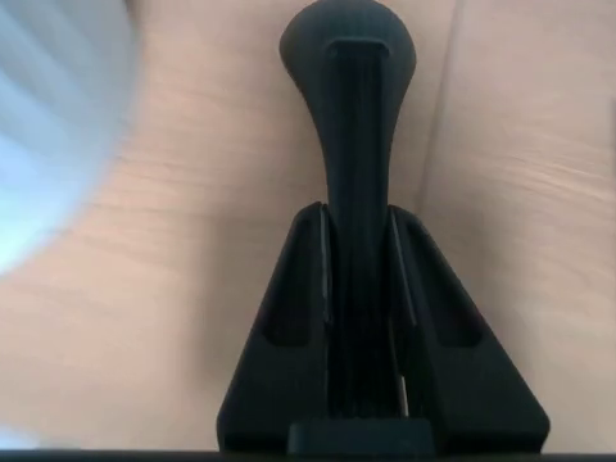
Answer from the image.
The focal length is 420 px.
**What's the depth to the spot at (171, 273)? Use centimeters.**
17.2 centimeters.

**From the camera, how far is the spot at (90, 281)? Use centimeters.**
Approximately 17.2 centimeters.

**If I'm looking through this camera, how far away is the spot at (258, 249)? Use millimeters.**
Estimated at 172 millimeters.

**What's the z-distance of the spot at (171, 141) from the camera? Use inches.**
Its depth is about 7.1 inches.

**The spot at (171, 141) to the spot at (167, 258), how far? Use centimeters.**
That's roughly 5.0 centimeters.

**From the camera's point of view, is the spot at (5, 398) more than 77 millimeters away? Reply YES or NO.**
YES.

